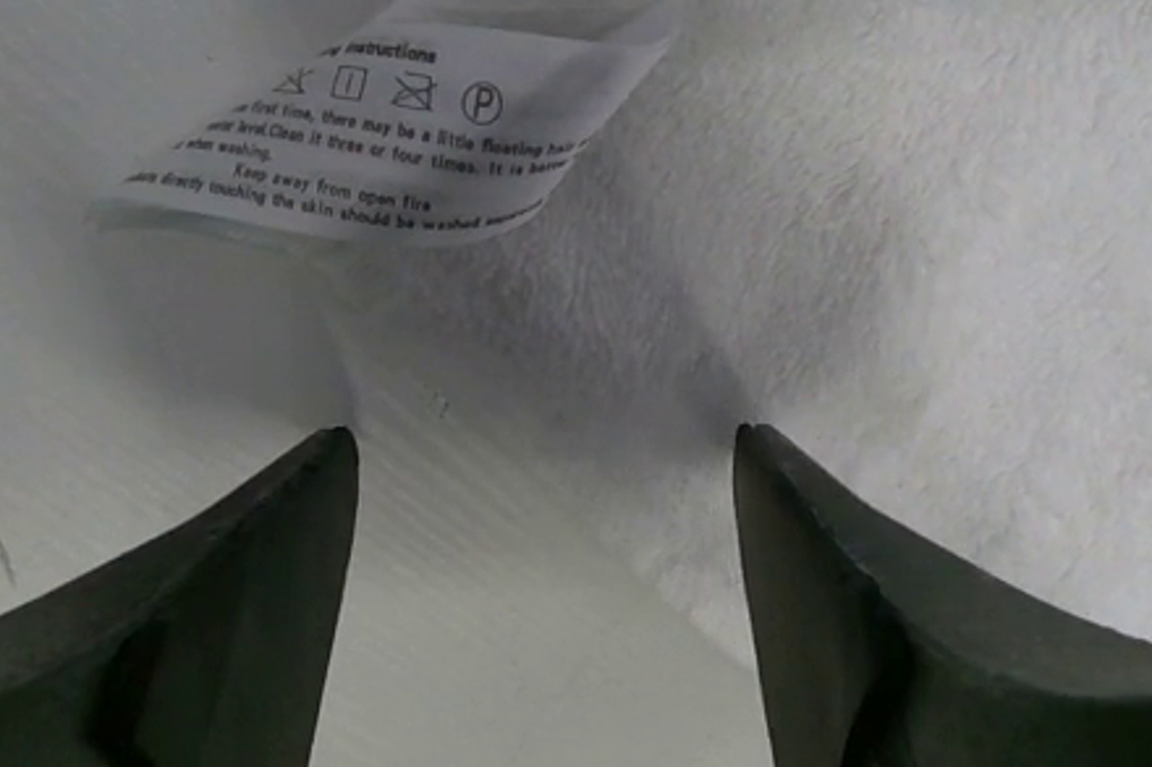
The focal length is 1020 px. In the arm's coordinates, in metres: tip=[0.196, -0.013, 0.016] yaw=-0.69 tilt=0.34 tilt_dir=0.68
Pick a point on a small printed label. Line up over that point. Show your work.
Small printed label: at (425, 134)
Spot straight below the gripper: (545, 416)
Gap right in the image ≈ -0.014 m
Gap up in the image ≈ 0.048 m
Image right, in the arm's axes = (cos(yaw), sin(yaw)) = (cos(-0.69), sin(-0.69)) = (0.771, -0.637)
Image up, in the arm's axes = (-sin(yaw), cos(yaw)) = (0.637, 0.771)
Move = gap right × image right + gap up × image up = -0.014 × (0.771, -0.637) + 0.048 × (0.637, 0.771) = (0.020, 0.046) m
Goal = tip + move = (0.196, -0.013) + (0.020, 0.046) = (0.216, 0.033) m
Distance to move = √(0.020² + 0.046²) = 0.050 m
Lined up before moving (within 0.02 m)? 0.050 ≥ 0.02, so no
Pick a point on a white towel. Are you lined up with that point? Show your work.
White towel: at (1009, 189)
Spot straight below the gripper: (545, 416)
Gap right in the image ≈ 0.065 m
Gap up in the image ≈ 0.036 m
Image right, in the arm's axes = (cos(yaw), sin(yaw)) = (cos(-0.69), sin(-0.69)) = (0.771, -0.637)
Image up, in the arm's axes = (-sin(yaw), cos(yaw)) = (0.637, 0.771)
Move = gap right × image right + gap up × image up = 0.065 × (0.771, -0.637) + 0.036 × (0.637, 0.771) = (0.073, -0.014) m
Goal = tip + move = (0.196, -0.013) + (0.073, -0.014) = (0.269, -0.027) m
Distance to move = √(0.073² + (-0.014)²) = 0.074 m
Lined up (within 0.02 m)? 0.074 ≥ 0.02, so no
